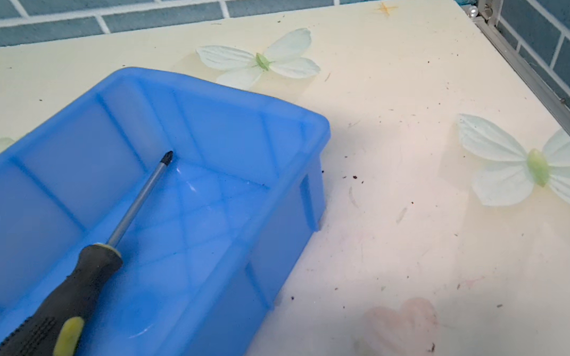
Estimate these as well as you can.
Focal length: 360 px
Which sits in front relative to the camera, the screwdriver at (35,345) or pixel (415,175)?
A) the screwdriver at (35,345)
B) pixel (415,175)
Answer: A)
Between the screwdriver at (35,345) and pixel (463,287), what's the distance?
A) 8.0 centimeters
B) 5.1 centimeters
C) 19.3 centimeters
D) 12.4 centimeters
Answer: C)
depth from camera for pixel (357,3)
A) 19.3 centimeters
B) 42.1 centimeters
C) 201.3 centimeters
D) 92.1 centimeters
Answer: B)
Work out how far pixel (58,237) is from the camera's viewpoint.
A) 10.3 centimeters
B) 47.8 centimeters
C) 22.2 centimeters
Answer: C)
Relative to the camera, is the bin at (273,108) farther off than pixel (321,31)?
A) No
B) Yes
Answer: A)
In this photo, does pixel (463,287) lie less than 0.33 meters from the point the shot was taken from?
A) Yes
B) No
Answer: A)
